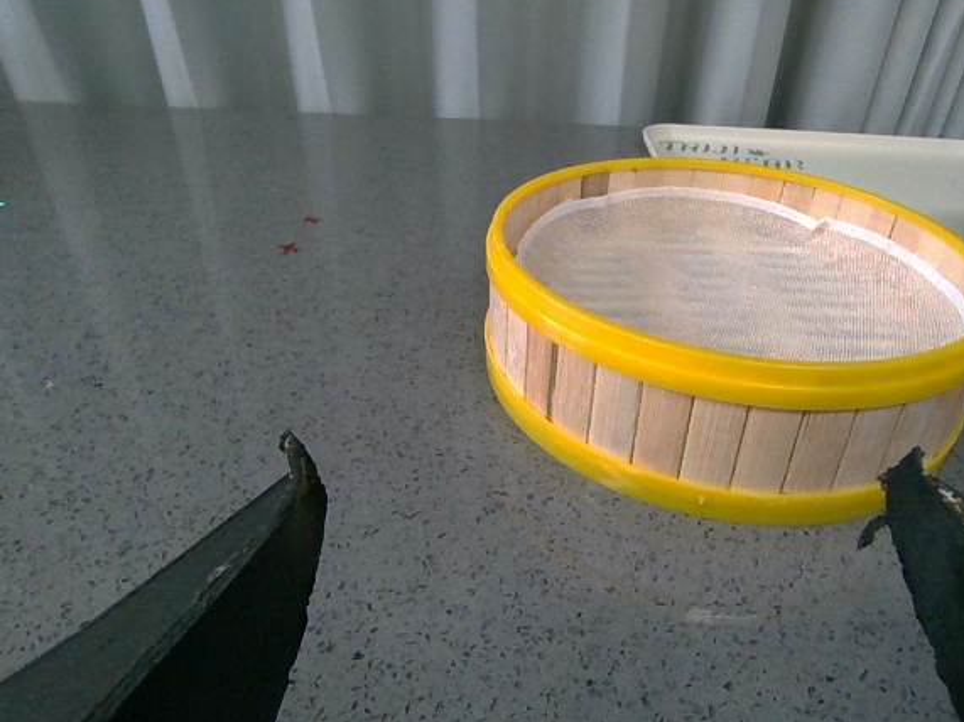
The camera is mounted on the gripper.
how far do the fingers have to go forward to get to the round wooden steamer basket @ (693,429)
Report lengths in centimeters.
10.2 cm.
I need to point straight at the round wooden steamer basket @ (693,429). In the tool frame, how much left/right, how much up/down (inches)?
1.7 in right / 2.6 in down.
